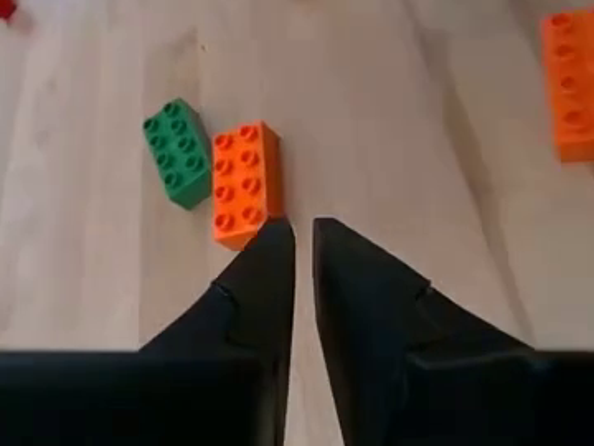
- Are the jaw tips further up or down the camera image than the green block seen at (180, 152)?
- down
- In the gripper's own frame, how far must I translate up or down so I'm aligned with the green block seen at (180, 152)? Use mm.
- 50 mm down
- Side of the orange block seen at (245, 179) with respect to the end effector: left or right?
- left
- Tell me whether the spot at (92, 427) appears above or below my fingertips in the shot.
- below
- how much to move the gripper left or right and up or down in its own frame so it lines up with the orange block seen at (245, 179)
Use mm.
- 12 mm left, 50 mm down
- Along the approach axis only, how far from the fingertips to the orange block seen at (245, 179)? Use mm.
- roughly 160 mm
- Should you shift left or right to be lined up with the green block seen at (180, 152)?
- left
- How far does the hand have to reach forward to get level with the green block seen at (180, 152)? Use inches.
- roughly 7.9 in
